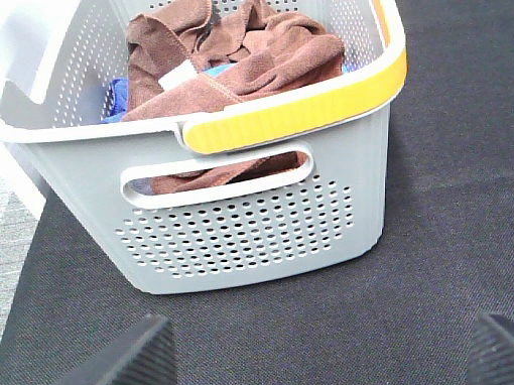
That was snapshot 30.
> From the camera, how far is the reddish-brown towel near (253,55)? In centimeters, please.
Roughly 45.0 cm from the viewpoint.
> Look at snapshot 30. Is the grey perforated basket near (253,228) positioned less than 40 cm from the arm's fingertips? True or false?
True
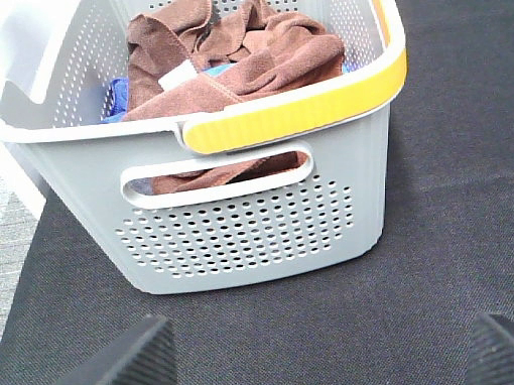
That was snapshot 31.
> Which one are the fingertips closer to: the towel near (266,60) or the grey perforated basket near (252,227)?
That would be the grey perforated basket.
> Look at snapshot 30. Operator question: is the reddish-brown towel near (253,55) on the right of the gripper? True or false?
False
